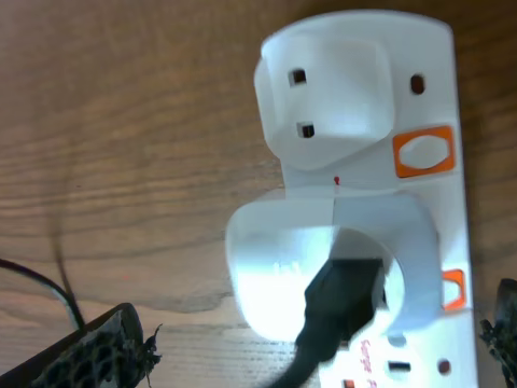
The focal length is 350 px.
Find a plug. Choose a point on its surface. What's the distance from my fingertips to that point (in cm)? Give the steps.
Where the fingertips would meet: pixel (303, 320), depth ≈ 9.5 cm
Plug: pixel (322, 74), depth ≈ 12.3 cm
Forward = object depth - fingertip depth = 12.3 - 9.5 = 2.8 cm
Right of the fingertips ≈ 0.7 cm
Down from the fingertips ≈ -7.6 cm
Total distance = √(forward² + right² + down²) = √(2.8² + 0.7² + (-7.6)²) = 8.1 cm
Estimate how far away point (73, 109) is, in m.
0.185
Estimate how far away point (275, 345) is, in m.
0.188
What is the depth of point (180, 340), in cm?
20.5
